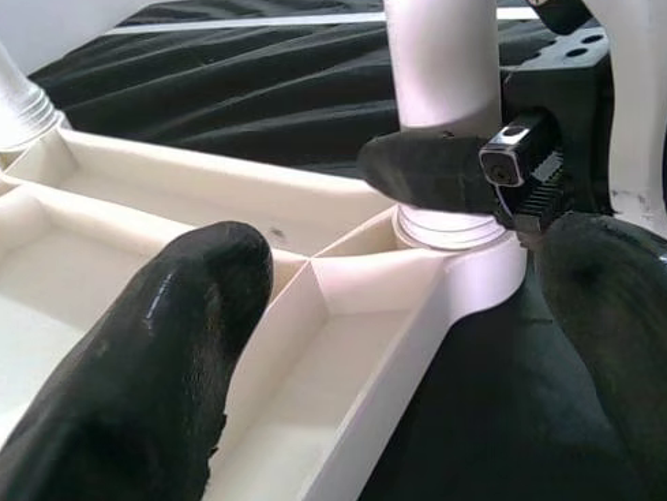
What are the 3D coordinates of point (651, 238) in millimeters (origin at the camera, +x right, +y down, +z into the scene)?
(44, -2, 75)

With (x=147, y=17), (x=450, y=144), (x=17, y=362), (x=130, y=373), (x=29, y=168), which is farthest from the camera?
(x=147, y=17)

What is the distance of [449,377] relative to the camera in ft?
0.702

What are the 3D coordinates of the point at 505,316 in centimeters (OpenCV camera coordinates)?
(7.0, 2.7, 22.6)

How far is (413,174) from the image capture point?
0.611ft

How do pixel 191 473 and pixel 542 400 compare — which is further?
pixel 542 400

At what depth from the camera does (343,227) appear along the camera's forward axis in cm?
26.9

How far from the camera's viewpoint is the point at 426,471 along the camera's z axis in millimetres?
189

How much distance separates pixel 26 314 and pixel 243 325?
8.94 inches

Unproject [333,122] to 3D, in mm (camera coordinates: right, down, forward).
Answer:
(0, -87, 374)

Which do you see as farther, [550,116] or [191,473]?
[550,116]

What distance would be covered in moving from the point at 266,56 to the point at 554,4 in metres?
0.388

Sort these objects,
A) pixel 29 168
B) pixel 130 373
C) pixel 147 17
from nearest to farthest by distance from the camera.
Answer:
pixel 130 373, pixel 29 168, pixel 147 17

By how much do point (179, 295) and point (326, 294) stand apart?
6.07 inches

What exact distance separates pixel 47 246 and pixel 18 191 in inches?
1.73

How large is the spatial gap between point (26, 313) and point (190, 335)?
24.5 centimetres

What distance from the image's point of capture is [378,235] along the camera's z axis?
0.238 m

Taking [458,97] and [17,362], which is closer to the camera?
[458,97]

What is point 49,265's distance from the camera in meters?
0.303

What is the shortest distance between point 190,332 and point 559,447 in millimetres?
153

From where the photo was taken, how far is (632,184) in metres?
0.134

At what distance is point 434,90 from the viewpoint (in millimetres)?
181

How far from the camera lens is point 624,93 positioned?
0.413 feet
